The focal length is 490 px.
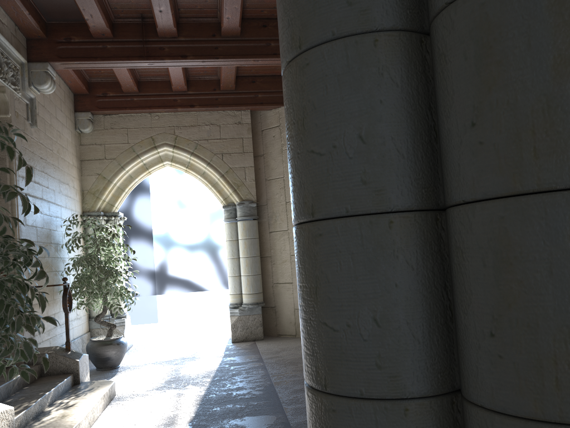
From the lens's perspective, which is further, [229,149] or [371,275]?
[229,149]

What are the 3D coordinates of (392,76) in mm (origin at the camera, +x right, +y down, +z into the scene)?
(136, -203, 625)

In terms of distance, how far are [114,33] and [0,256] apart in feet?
11.0

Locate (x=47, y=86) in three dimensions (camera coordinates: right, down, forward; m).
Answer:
(-2.16, -1.37, 4.48)

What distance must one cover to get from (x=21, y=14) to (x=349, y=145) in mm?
4421

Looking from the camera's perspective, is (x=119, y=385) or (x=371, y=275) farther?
(x=119, y=385)

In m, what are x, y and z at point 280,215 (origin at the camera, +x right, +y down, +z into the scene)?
(-0.05, -0.27, 6.34)

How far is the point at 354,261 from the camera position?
0.63m

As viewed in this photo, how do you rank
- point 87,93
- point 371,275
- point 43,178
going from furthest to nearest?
1. point 87,93
2. point 43,178
3. point 371,275

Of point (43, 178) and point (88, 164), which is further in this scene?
point (88, 164)

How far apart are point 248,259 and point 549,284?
5779mm

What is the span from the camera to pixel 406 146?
62 cm

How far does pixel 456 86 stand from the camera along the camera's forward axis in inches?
22.3

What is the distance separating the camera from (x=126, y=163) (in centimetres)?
612

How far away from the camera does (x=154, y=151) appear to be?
617cm

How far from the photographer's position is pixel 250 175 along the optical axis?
20.7 feet

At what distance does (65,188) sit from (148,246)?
264 cm

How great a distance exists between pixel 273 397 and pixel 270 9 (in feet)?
11.3

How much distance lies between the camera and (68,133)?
5.60m

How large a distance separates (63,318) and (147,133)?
2473mm

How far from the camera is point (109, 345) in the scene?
4969 millimetres

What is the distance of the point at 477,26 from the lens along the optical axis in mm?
539

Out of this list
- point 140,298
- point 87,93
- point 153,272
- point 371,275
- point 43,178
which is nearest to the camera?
point 371,275
